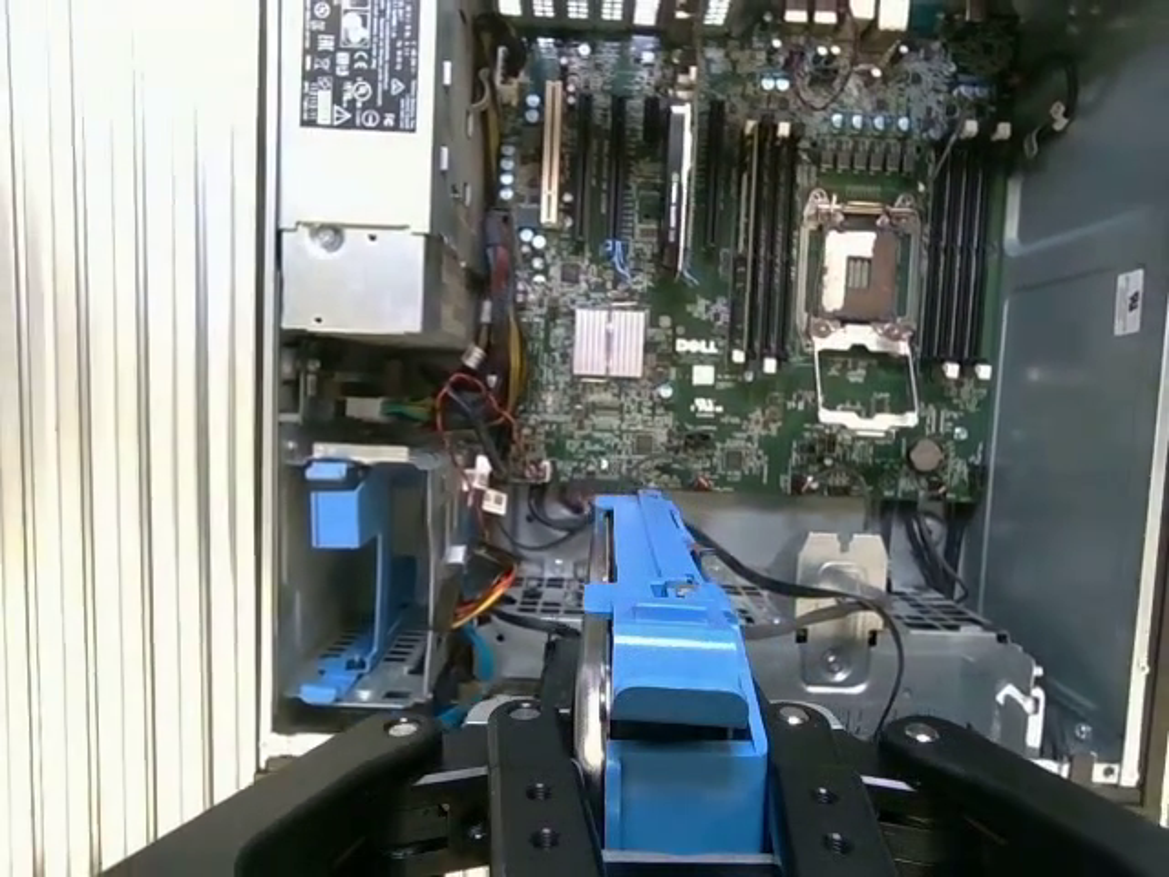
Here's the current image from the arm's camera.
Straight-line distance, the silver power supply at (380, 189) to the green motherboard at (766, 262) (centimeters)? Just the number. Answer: 24.8
